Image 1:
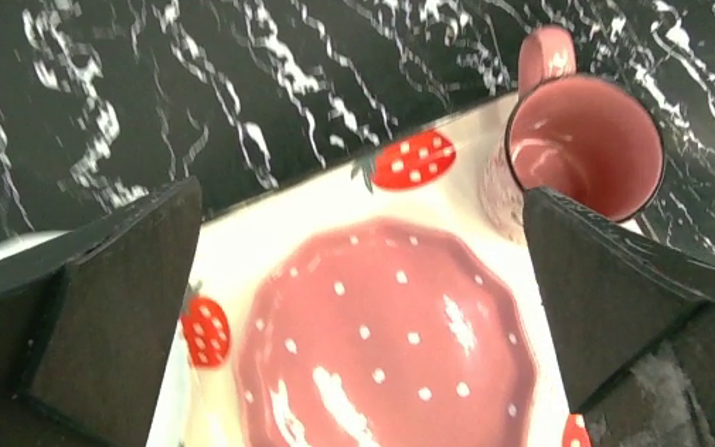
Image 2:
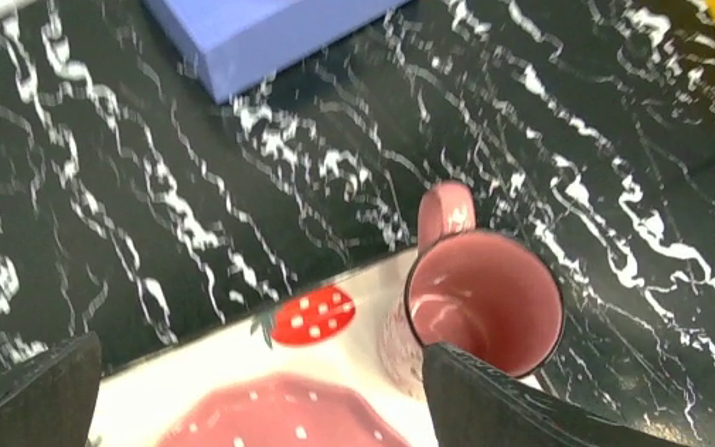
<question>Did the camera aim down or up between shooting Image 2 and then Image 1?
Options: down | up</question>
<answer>down</answer>
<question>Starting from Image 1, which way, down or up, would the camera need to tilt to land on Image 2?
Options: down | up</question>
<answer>up</answer>
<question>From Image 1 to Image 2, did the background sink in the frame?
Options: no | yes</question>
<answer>yes</answer>
